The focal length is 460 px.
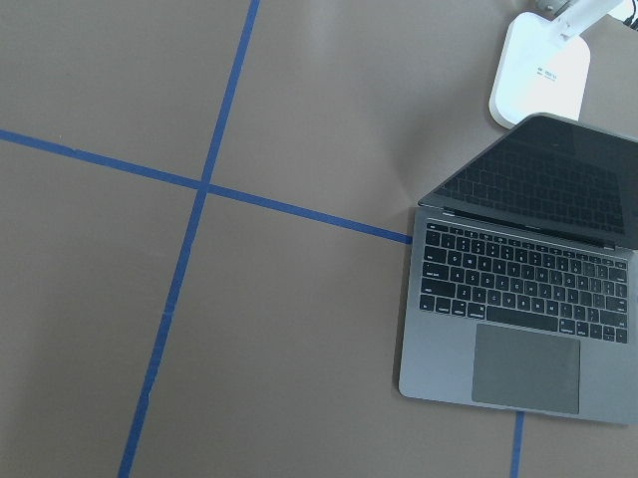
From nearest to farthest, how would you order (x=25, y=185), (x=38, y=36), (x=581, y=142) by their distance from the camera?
1. (x=581, y=142)
2. (x=25, y=185)
3. (x=38, y=36)

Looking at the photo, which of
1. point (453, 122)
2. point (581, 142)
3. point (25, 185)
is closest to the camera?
point (581, 142)

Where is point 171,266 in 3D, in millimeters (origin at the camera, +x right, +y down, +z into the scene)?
(-150, 26, 474)

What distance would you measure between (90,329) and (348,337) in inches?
10.19

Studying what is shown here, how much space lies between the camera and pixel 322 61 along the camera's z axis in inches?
21.87

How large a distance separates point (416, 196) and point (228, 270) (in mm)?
234

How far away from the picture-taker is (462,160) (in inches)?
22.49

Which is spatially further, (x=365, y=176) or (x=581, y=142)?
(x=365, y=176)

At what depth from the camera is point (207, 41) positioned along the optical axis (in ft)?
1.735

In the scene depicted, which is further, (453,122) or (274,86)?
(453,122)

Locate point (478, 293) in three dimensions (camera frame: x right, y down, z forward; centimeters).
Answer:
(18.4, 6.1, 53.5)

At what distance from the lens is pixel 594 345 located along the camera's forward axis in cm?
55.4

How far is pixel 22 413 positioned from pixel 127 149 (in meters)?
0.272

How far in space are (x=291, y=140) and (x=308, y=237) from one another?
11.4 centimetres

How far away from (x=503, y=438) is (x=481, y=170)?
11.88 inches

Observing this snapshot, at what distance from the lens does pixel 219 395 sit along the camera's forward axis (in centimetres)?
46.1

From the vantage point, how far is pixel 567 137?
36.6cm

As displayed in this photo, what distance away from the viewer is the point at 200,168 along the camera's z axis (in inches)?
19.66

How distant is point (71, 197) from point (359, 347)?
33.5 centimetres

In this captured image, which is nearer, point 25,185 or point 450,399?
point 25,185

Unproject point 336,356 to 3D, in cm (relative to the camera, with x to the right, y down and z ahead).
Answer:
(1.9, 12.3, 49.3)

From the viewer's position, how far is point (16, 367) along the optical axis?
0.427m

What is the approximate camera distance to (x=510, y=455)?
1.683 ft
